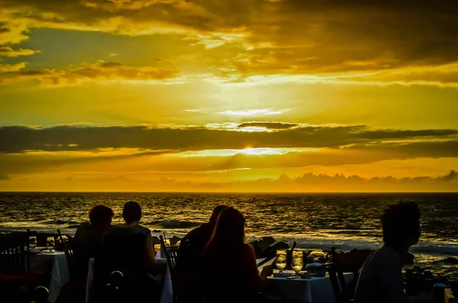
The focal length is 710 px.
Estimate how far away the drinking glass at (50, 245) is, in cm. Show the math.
Endpoints: (50, 236), (51, 252)
Real span ≈ 22.8 cm
Apparent span = sqrt((51 - 50)^2 + (252 - 236)^2) = 16 px
Depth = focal length * real span / apparent span = 710 * 22.8 / 16 = 1011.8 cm
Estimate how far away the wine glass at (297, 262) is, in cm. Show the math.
Endpoints: (296, 250), (296, 275)
Real span ≈ 23.3 cm
Apparent span = 275 - 250 = 25 px
Depth = focal length * real span / apparent span = 710 * 23.3 / 25 = 661.7 cm
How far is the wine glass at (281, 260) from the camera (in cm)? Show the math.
Endpoints: (280, 249), (280, 271)
Real span ≈ 20.7 cm
Apparent span = 271 - 249 = 22 px
Depth = focal length * real span / apparent span = 710 * 20.7 / 22 = 668.0 cm
